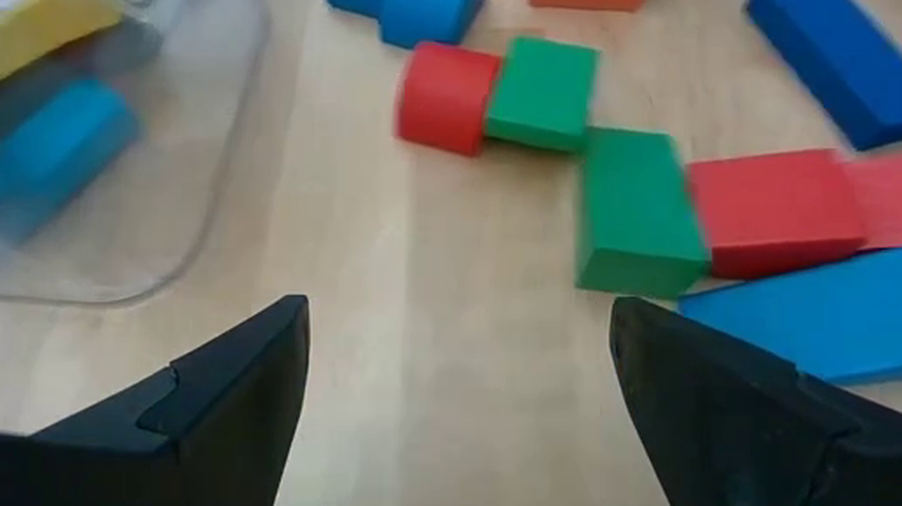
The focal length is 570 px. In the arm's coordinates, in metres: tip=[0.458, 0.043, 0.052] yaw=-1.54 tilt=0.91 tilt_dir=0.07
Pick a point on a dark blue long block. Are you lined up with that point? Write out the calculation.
Dark blue long block: at (883, 103)
Going straight down, the gripper lands at: (457, 404)
Gap right in the image ≈ 0.138 m
Gap up in the image ≈ 0.087 m
Image right, in the arm's axes = (cos(yaw), sin(yaw)) = (cos(-1.54), sin(-1.54)) = (0.031, -1.000)
Image up, in the arm's axes = (-sin(yaw), cos(yaw)) = (1.000, 0.031)
Move = gap right × image right + gap up × image up = 0.138 × (0.031, -1.000) + 0.087 × (1.000, 0.031) = (0.091, -0.135) m
Goal = tip + move = (0.458, 0.043) + (0.091, -0.135) = (0.549, -0.092) m
Distance to move = √(0.091² + (-0.135)²) = 0.163 m
Lined up (within 0.02 m)? 0.163 ≥ 0.02, so no
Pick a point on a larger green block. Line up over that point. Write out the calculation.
Larger green block: at (642, 255)
Going straight down, the gripper lands at: (457, 404)
Gap right in the image ≈ 0.049 m
Gap up in the image ≈ 0.031 m
Image right, in the arm's axes = (cos(yaw), sin(yaw)) = (cos(-1.54), sin(-1.54)) = (0.031, -1.000)
Image up, in the arm's axes = (-sin(yaw), cos(yaw)) = (1.000, 0.031)
Move = gap right × image right + gap up × image up = 0.049 × (0.031, -1.000) + 0.031 × (1.000, 0.031) = (0.033, -0.048) m
Goal = tip + move = (0.458, 0.043) + (0.033, -0.048) = (0.491, -0.005) m
Distance to move = √(0.033² + (-0.048)²) = 0.058 m
Lined up already (within 0.02 m)? 0.058 ≥ 0.02, so no
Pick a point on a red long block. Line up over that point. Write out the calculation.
Red long block: at (782, 224)
Going straight down, the gripper lands at: (457, 404)
Gap right in the image ≈ 0.086 m
Gap up in the image ≈ 0.038 m
Image right, in the arm's axes = (cos(yaw), sin(yaw)) = (cos(-1.54), sin(-1.54)) = (0.031, -1.000)
Image up, in the arm's axes = (-sin(yaw), cos(yaw)) = (1.000, 0.031)
Move = gap right × image right + gap up × image up = 0.086 × (0.031, -1.000) + 0.038 × (1.000, 0.031) = (0.041, -0.085) m
Goal = tip + move = (0.458, 0.043) + (0.041, -0.085) = (0.499, -0.042) m
Distance to move = √(0.041² + (-0.085)²) = 0.094 m
Lined up already (within 0.02 m)? 0.094 ≥ 0.02, so no
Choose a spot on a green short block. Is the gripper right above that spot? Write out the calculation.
Green short block: at (541, 93)
Going straight down, the gripper lands at: (457, 404)
Gap right in the image ≈ 0.030 m
Gap up in the image ≈ 0.090 m
Image right, in the arm's axes = (cos(yaw), sin(yaw)) = (cos(-1.54), sin(-1.54)) = (0.031, -1.000)
Image up, in the arm's axes = (-sin(yaw), cos(yaw)) = (1.000, 0.031)
Move = gap right × image right + gap up × image up = 0.030 × (0.031, -1.000) + 0.090 × (1.000, 0.031) = (0.091, -0.027) m
Goal = tip + move = (0.458, 0.043) + (0.091, -0.027) = (0.549, 0.016) m
Distance to move = √(0.091² + (-0.027)²) = 0.095 m
Lined up (within 0.02 m)? 0.095 ≥ 0.02, so no
